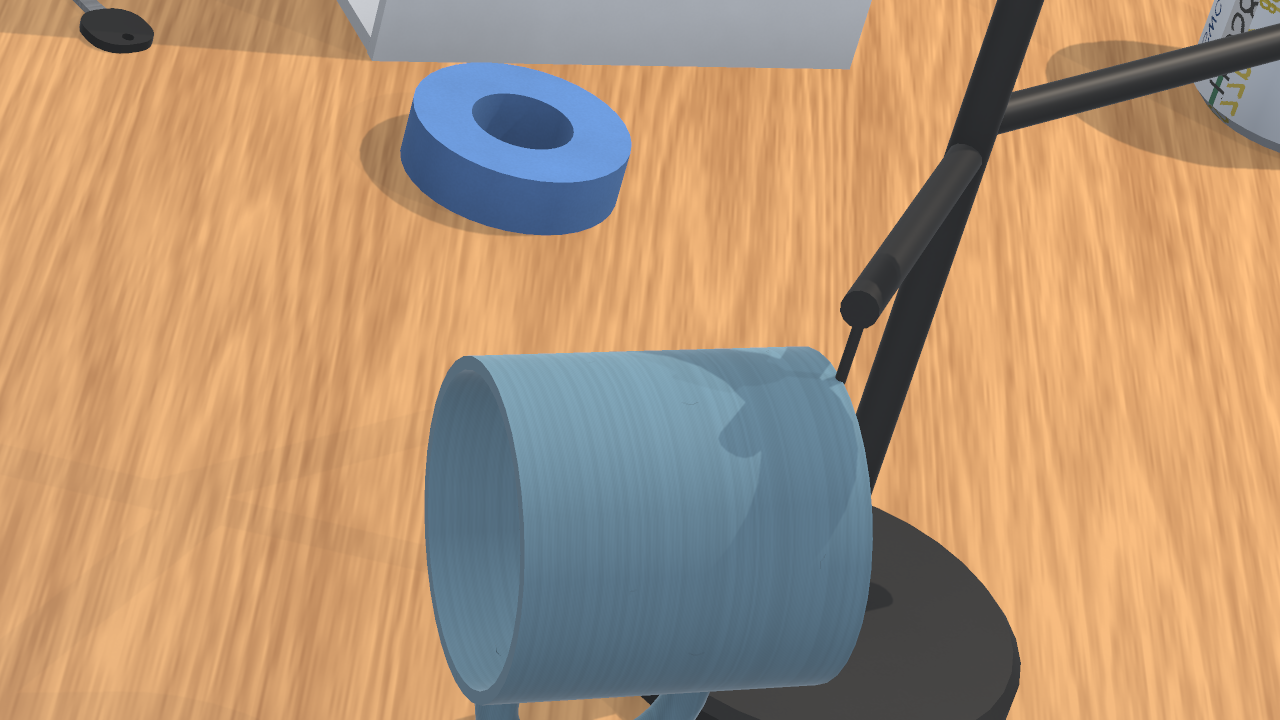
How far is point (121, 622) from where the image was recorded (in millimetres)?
914

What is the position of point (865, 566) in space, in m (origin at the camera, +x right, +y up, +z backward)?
(0.048, -0.044, -0.791)

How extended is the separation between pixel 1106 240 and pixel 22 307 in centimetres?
37.1

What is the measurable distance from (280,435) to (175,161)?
0.136 metres

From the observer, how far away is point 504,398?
777 millimetres

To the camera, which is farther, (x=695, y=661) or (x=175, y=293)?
(x=175, y=293)

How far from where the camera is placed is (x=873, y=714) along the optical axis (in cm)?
93.5

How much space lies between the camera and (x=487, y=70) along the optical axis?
115.2 centimetres

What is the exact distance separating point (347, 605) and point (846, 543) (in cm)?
19.5

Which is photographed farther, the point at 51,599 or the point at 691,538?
the point at 51,599

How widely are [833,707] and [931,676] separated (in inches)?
1.36

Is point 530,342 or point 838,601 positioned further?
point 530,342

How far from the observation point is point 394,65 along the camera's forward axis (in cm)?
118.0

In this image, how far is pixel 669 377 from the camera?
0.794 metres

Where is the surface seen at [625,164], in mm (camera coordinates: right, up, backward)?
(-4, 60, -1128)

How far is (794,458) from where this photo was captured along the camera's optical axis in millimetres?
788

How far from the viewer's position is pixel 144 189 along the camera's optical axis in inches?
42.59

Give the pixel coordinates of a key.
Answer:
(114, 28)
